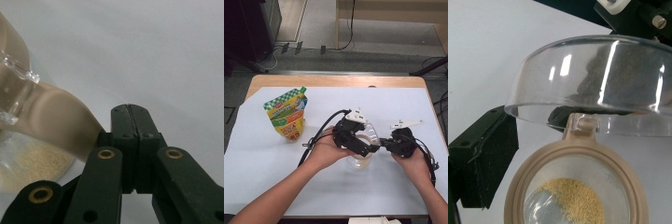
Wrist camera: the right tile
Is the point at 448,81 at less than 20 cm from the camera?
no
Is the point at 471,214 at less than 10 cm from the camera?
no
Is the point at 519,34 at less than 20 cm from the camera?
no
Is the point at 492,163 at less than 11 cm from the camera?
yes
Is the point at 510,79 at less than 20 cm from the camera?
no
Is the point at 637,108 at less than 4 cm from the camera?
no
